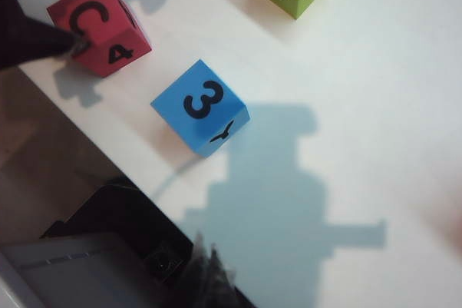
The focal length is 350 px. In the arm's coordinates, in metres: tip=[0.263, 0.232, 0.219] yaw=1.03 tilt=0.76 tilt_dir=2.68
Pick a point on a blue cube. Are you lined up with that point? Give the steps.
Blue cube: pixel (203, 111)
Spot straight below the gripper: (250, 216)
Error right in the image: about -0.031 m
Error up in the image: about 0.076 m
Image right, in the arm's axes = (cos(yaw), sin(yaw)) = (cos(1.03), sin(1.03)) = (0.515, 0.857)
Image up, in the arm's axes = (-sin(yaw), cos(yaw)) = (-0.857, 0.515)
Move = error right * image right + error up * image up = -0.031 * (0.515, 0.857) + 0.076 * (-0.857, 0.515) = (-0.081, 0.013) m
Goal = tip + move = (0.263, 0.232) + (-0.081, 0.013) = (0.182, 0.245) m
Distance to move = sqrt((-0.081)^2 + 0.013^2) = 0.082 m
Lined up (within 0.02 m)? 0.082 >= 0.02, so no
